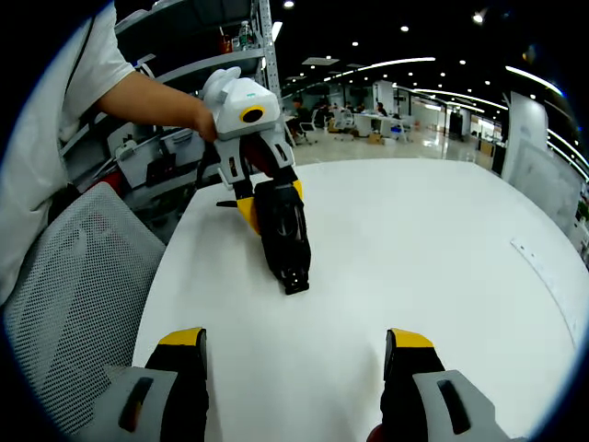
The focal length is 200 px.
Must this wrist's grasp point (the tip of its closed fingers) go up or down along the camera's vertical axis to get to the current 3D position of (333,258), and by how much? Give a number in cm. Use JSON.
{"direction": "up", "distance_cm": 3.2}

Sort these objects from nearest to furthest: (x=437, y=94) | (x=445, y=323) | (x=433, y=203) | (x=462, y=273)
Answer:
(x=445, y=323)
(x=462, y=273)
(x=433, y=203)
(x=437, y=94)

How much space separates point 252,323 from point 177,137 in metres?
1.289

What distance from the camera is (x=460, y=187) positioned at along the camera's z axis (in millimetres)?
367

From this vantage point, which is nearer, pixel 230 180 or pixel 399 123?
pixel 230 180

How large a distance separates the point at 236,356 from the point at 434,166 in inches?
27.92

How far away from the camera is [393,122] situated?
12.388 ft

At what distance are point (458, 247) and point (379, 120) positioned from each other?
491.2 centimetres

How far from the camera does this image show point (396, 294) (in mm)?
174

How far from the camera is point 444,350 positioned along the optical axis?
0.365 feet

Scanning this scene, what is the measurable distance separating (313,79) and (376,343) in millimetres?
6113

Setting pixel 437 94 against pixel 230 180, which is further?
pixel 437 94

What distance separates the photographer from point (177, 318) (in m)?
0.170

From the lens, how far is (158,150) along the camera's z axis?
957 millimetres

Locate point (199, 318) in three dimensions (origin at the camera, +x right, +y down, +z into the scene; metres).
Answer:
(-0.103, 0.088, 0.172)

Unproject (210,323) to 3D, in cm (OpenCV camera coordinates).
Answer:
(-8.7, 9.0, 16.7)

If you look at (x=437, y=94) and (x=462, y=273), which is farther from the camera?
(x=437, y=94)

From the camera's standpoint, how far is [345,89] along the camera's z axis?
4448 millimetres

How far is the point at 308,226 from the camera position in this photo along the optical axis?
0.953 ft

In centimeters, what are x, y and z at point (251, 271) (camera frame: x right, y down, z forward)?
(-5.5, 4.5, 22.5)

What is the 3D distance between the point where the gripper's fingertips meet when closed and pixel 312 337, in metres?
0.038

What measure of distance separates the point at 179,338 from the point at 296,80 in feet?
19.938

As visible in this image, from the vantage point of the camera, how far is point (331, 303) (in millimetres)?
178

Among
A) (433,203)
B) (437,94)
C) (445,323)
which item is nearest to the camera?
(445,323)

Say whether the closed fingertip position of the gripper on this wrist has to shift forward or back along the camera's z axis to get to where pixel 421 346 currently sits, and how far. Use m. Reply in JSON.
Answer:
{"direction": "back", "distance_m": 0.049}

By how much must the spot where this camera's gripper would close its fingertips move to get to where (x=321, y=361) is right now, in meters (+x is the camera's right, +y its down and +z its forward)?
(0.015, 0.040, 0.005)

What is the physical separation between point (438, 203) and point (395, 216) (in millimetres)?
126
